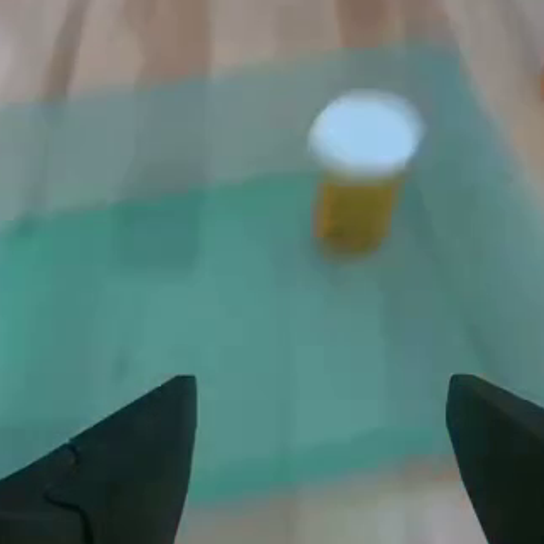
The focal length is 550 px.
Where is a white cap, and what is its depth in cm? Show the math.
Position in the image: (365, 134)
Edge pixels: (309, 134), (421, 134)
Apparent size = 421 - 309 = 112 px
Real size: about 4.7 cm
Depth = focal length * real size / apparent size = 550 * 4.7 / 112 = 23.1 cm
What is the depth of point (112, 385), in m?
0.25
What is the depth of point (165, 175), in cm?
30.2
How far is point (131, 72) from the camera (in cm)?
35.8
